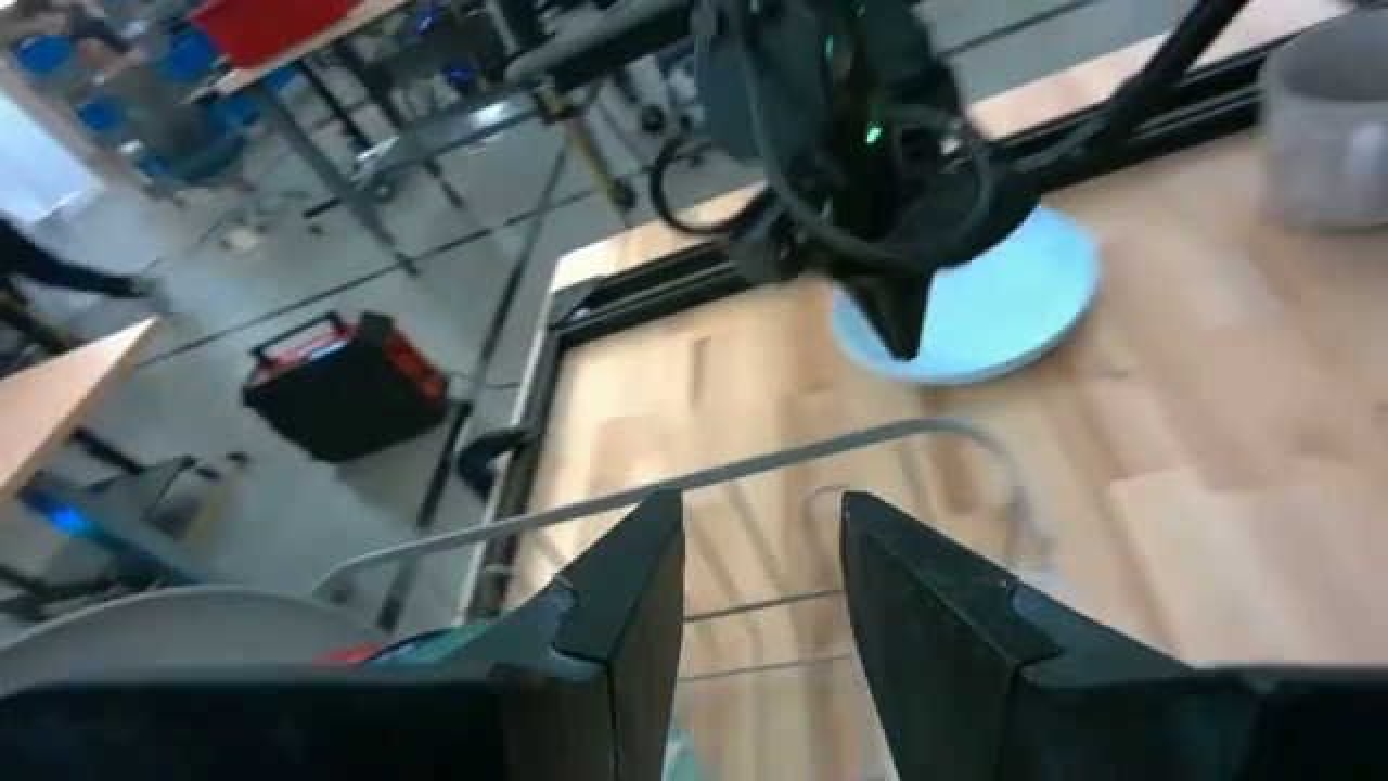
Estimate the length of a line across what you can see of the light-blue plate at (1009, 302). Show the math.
Physical span ≈ 17.6 cm
Opposite edges: (851, 359), (1096, 260)
Apparent span = sqrt((1096 - 851)^2 + (359 - 260)^2) = 264 px
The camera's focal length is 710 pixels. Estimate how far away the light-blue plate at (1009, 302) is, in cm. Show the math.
Distance = focal length * physical span / apparent span = 710 * 17.6 / 264 = 47.3 cm
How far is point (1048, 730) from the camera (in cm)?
5.4
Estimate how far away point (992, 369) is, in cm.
45.1
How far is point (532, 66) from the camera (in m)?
0.957
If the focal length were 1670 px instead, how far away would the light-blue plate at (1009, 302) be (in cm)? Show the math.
Distance = focal length * physical span / apparent span = 1670 * 17.6 / 264 = 111.3 cm
